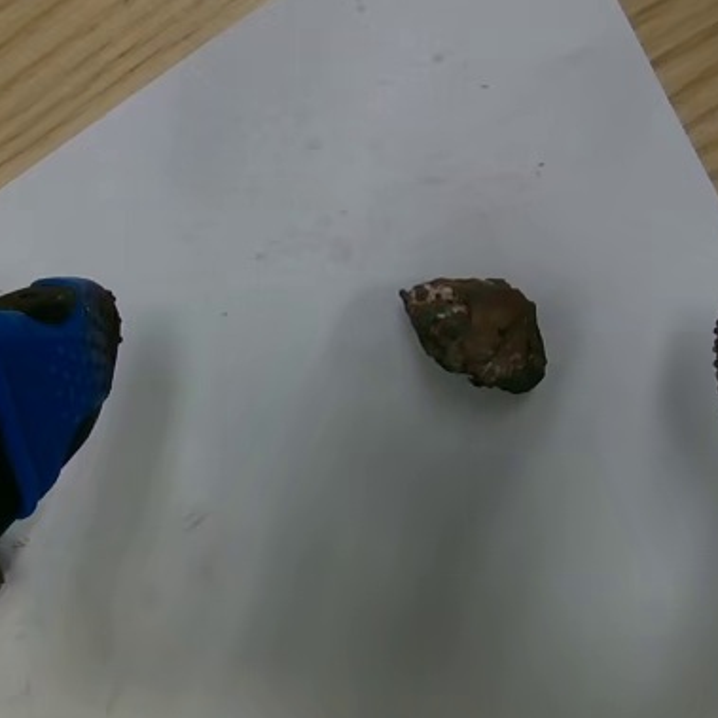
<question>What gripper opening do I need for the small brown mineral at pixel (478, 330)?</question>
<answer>0.021 m</answer>
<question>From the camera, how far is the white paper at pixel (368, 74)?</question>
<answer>0.130 m</answer>
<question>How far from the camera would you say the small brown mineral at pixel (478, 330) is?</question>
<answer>0.121 m</answer>
